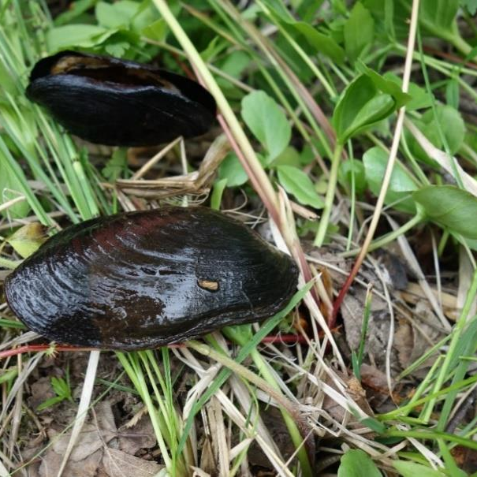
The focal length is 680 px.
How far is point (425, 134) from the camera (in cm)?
27.6
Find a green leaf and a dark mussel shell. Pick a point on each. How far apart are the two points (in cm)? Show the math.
Green leaf: pixel (266, 123), depth ≈ 28.0 cm
Dark mussel shell: pixel (149, 278), depth ≈ 23.3 cm
Offset in the image plane ≈ 7.8 cm
Depth offset = 28.0 - 23.3 = 4.7 cm
Straight-line distance = sqrt(offset in the image plane^2 + depth offset^2) = sqrt(7.8^2 + 4.7^2) = 9.1 cm
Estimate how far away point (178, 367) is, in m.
0.26
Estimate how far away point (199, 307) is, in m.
0.23
